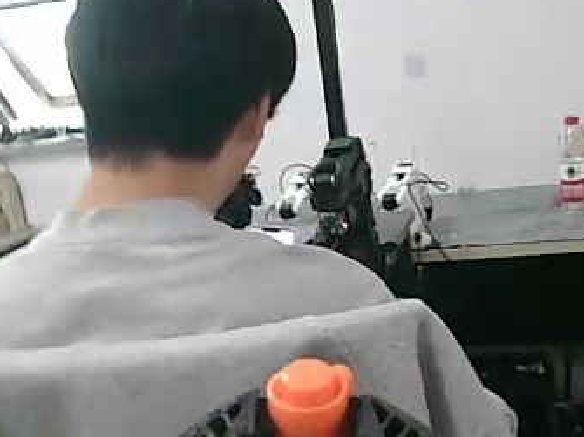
1. How far would I have to move to get from the spot at pixel x=149, y=312 to the spot at pixel x=398, y=430 in a straight line in centimeters? Tell me briefly.
My estimate is 48.8 centimeters.
2. Depth-wise, the spot at pixel x=149, y=312 or the spot at pixel x=562, y=314: which comes first? Tell me briefly.
The nearer one is the spot at pixel x=149, y=312.
3. The spot at pixel x=398, y=430 or the spot at pixel x=199, y=134, which one's closer? Tell me briefly.
Should be the spot at pixel x=398, y=430.
4. What's the spatial distance between the spot at pixel x=199, y=134 and the spot at pixel x=145, y=369 in centimeters? Tell me briefly.
It's about 21.0 centimeters.
